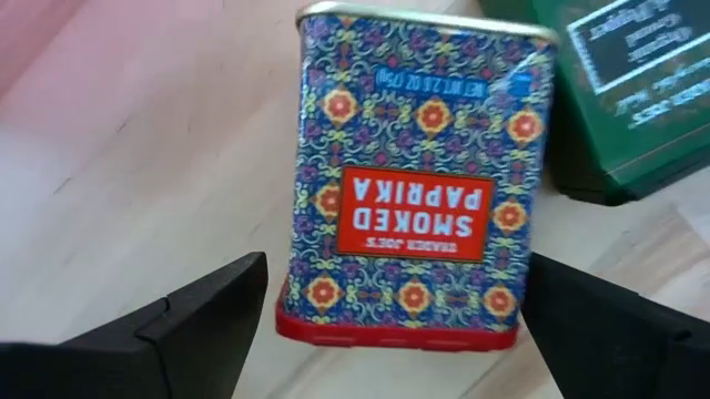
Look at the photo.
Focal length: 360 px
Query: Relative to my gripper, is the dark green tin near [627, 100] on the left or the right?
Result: right
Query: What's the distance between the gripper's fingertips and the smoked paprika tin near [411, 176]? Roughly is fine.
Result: about 0.04 metres
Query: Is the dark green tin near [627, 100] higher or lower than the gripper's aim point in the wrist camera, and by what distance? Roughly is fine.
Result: up by 0.05 metres
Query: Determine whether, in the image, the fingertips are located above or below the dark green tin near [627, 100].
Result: below
